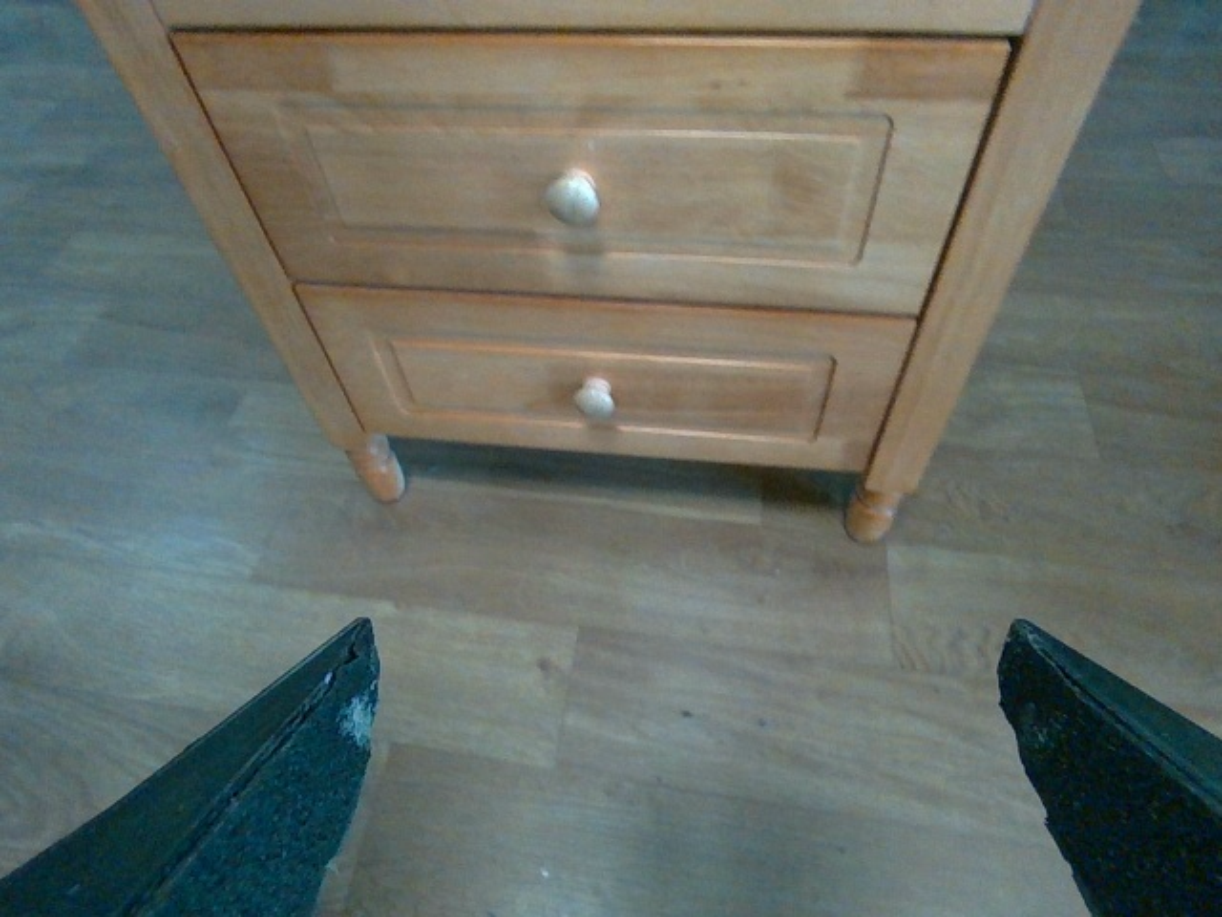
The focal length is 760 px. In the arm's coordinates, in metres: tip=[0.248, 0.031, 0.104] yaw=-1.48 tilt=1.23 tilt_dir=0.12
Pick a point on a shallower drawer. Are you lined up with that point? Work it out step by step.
Shallower drawer: pixel (476, 377)
Going straight down, the gripper lands: below the image
Error right in the image ~ -0.119 m
Error up in the image ~ 0.330 m
Image right, in the arm's axes = (cos(yaw), sin(yaw)) = (cos(-1.48), sin(-1.48)) = (0.091, -0.996)
Image up, in the arm's axes = (-sin(yaw), cos(yaw)) = (0.996, 0.091)
Move = error right * image right + error up * image up = -0.119 * (0.091, -0.996) + 0.330 * (0.996, 0.091) = (0.318, 0.149) m
Target = tip + move = (0.248, 0.031) + (0.318, 0.149) = (0.566, 0.180) m
Distance to move = sqrt(0.318**2 + 0.149**2) = 0.351 m
Lined up (within 0.02 m)? 0.351 >= 0.02, so no
